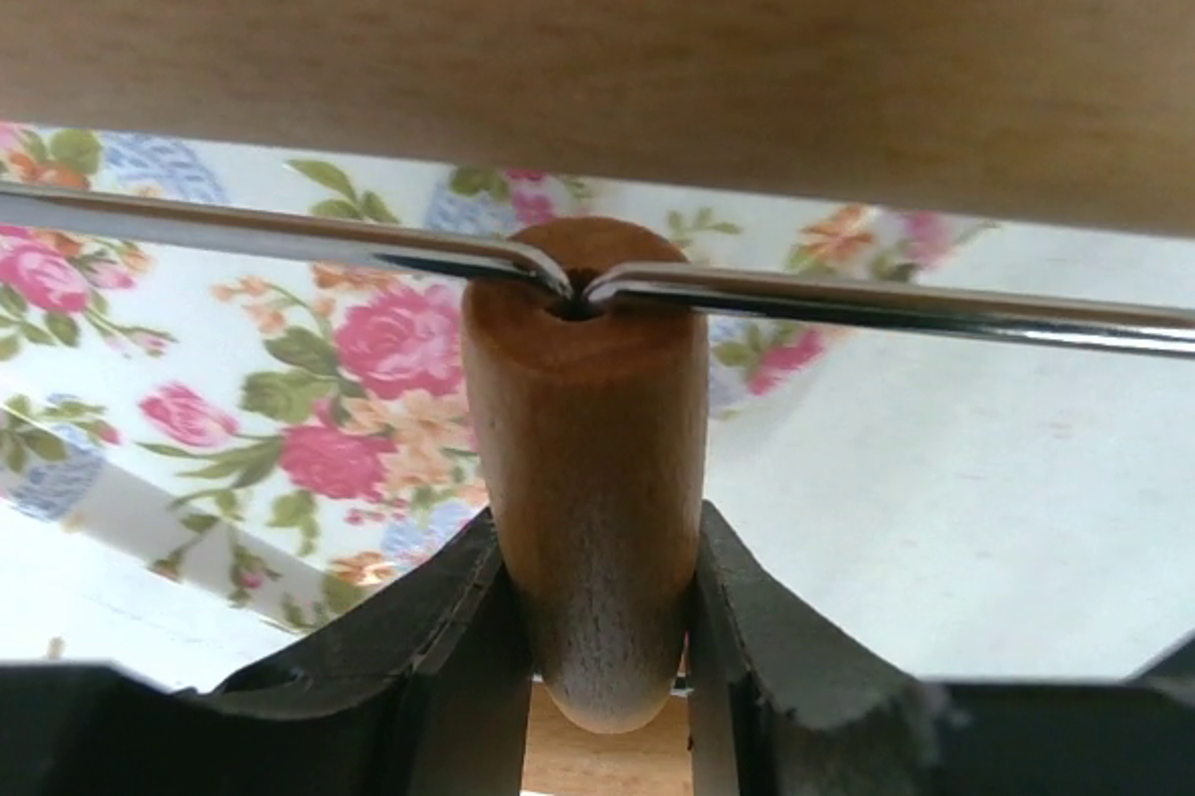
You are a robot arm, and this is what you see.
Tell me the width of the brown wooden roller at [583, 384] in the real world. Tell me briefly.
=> Somewhere near 24 millimeters.
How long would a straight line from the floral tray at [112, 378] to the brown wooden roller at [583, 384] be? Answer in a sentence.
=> My estimate is 155 millimeters.
